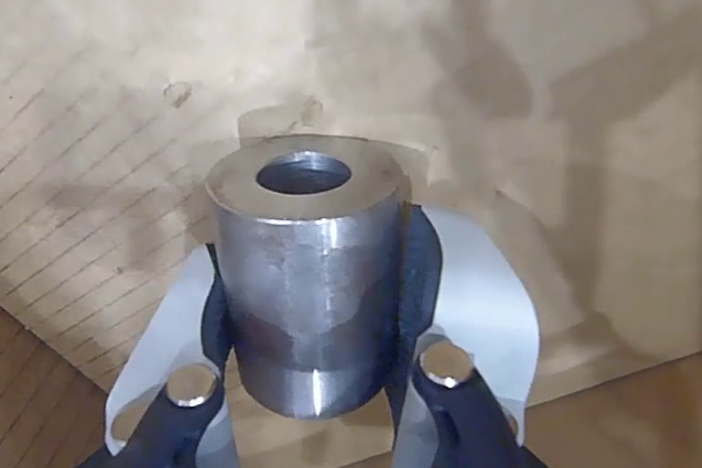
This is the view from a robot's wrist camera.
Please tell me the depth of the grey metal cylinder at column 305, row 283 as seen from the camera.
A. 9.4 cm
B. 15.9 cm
A
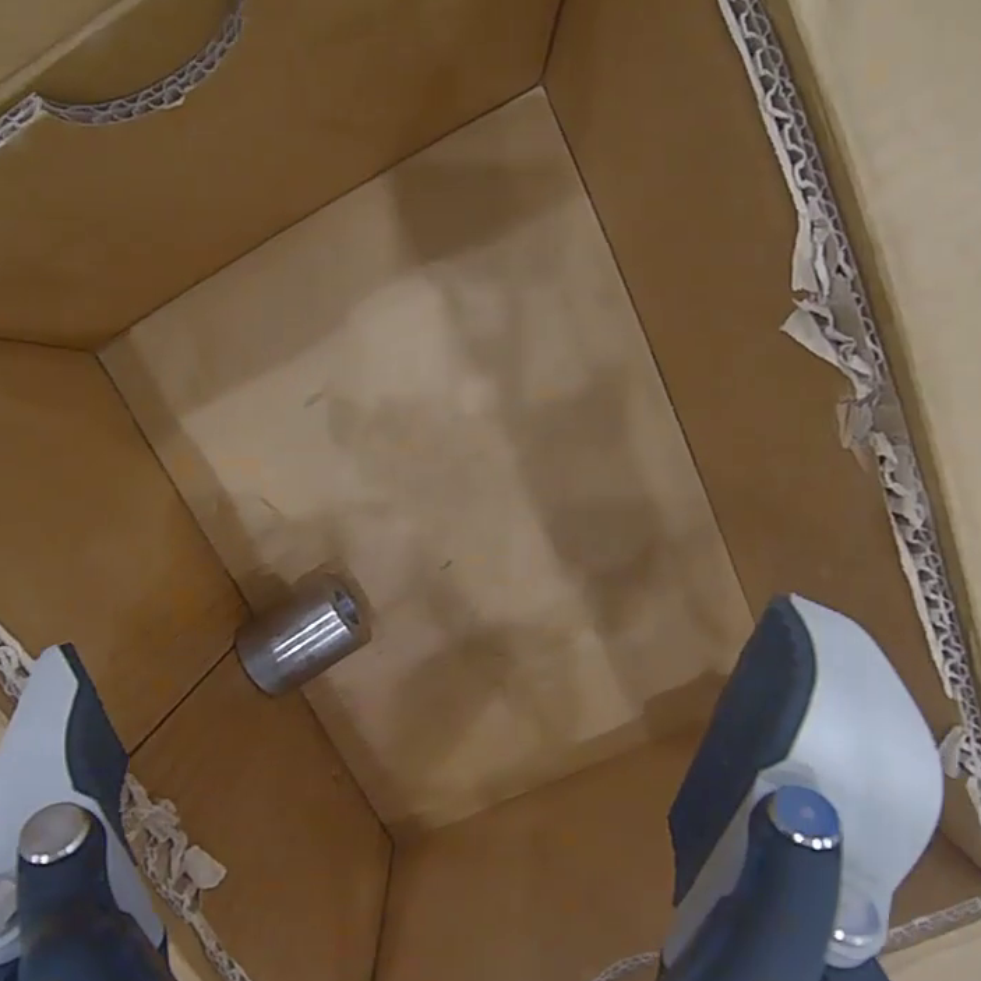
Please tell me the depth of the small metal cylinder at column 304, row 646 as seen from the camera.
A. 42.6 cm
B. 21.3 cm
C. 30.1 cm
C
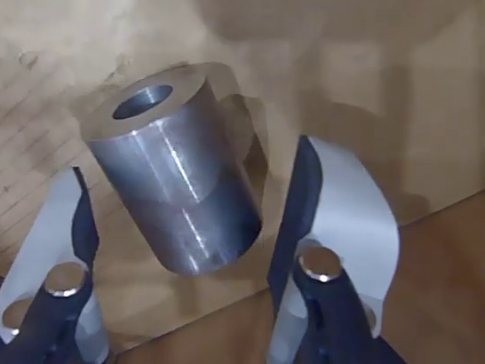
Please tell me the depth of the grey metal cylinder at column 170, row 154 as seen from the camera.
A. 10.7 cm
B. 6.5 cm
A
